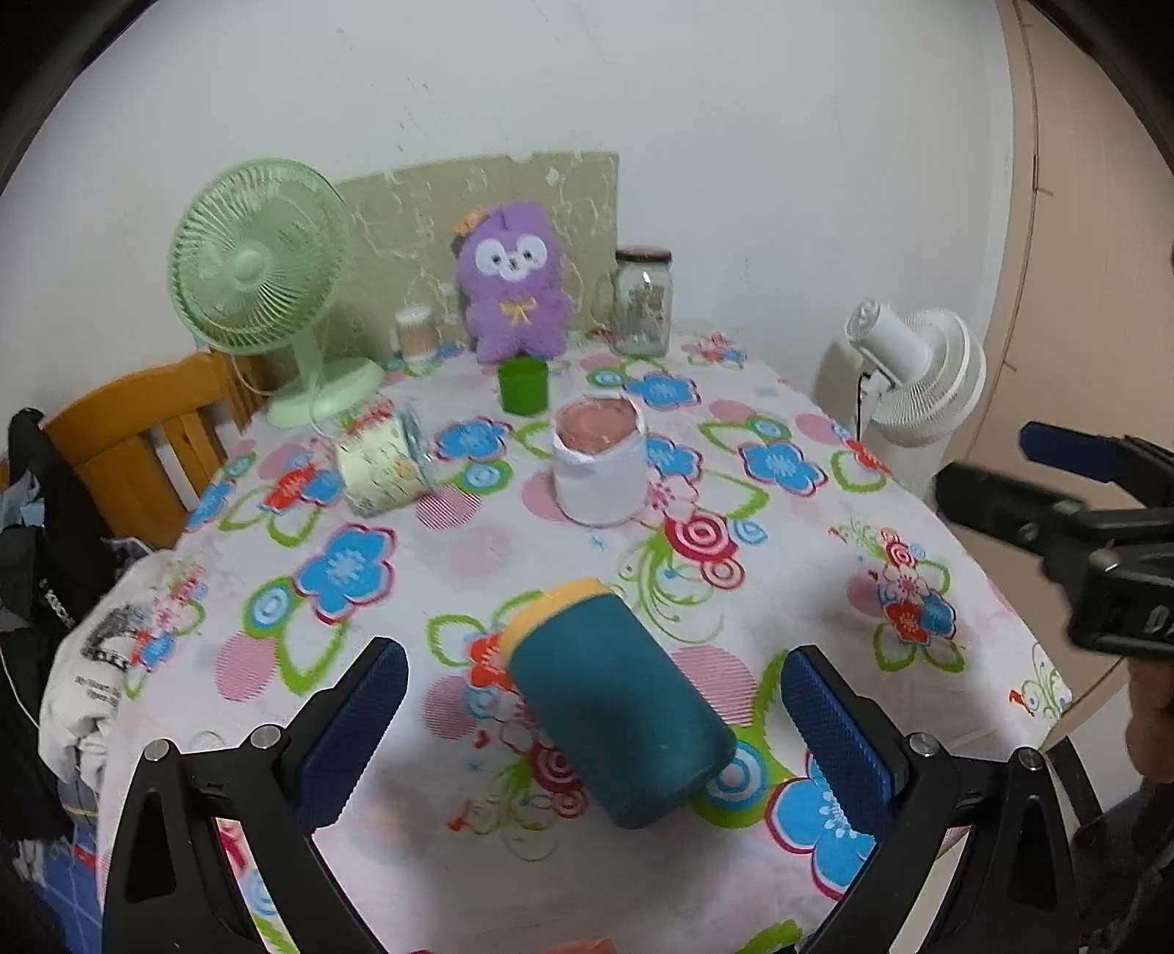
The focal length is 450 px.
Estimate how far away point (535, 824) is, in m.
0.171
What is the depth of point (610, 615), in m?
0.196
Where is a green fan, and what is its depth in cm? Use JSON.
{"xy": [258, 260], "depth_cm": 29.5}
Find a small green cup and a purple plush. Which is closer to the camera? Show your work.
Small green cup: at (523, 379), depth ≈ 42.1 cm
Purple plush: at (507, 263), depth ≈ 49.7 cm
Compare the depths: 42.1 < 49.7
Closer to the camera: small green cup
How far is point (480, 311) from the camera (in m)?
0.521
